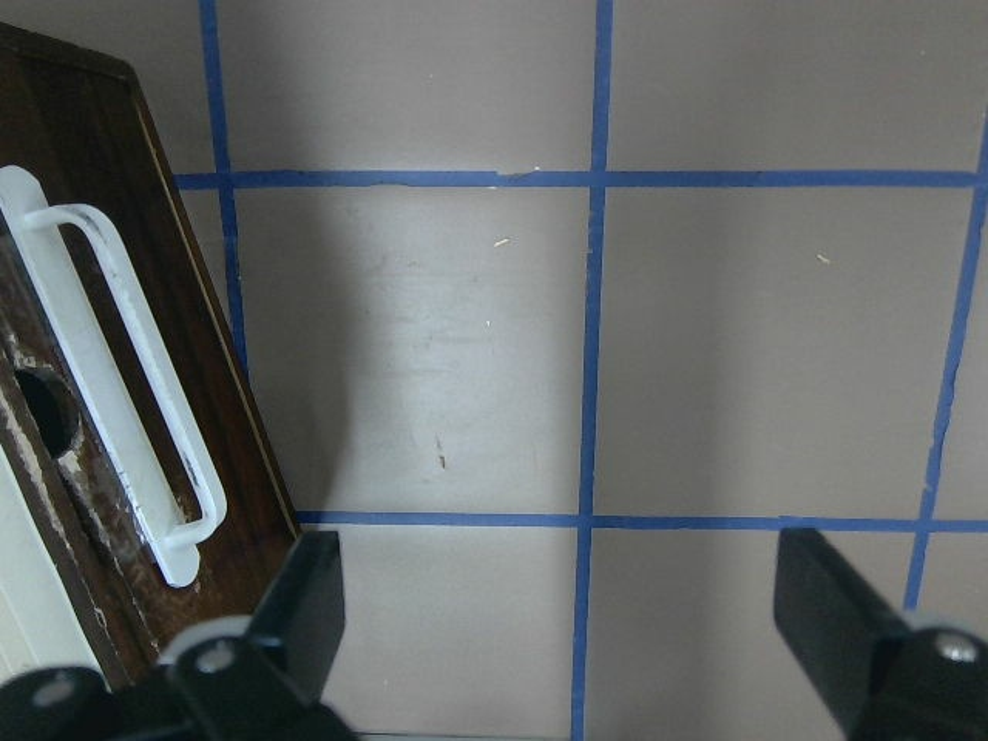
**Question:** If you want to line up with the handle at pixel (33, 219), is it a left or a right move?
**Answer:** left

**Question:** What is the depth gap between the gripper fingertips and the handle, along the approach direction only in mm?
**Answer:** 157

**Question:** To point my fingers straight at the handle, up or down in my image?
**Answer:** up

